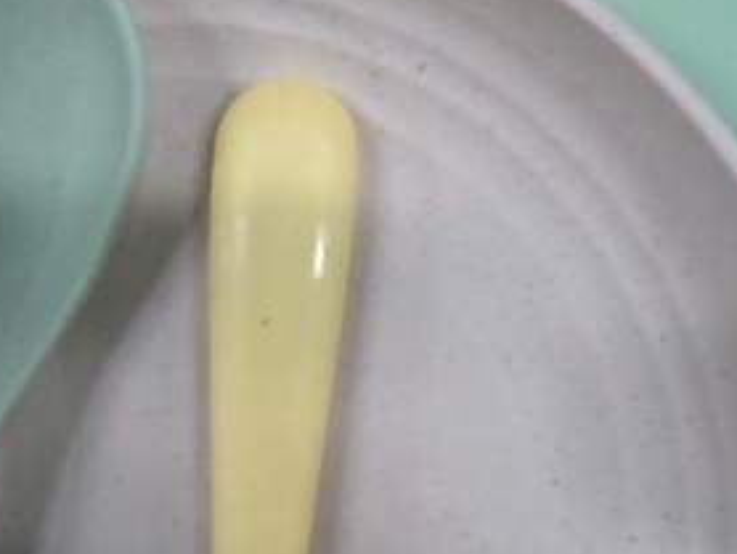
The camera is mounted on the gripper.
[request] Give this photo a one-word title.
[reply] Tableware
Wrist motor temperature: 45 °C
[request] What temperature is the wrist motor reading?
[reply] The wrist motor is reading 45 °C.
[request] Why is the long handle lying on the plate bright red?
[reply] It's yellow, not red.
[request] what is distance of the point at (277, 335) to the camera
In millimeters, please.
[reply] Approximately 154 millimeters.
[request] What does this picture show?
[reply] A glossy pale yellow handle rests on a speckled light grey plate, with part of a smooth green object on the left.
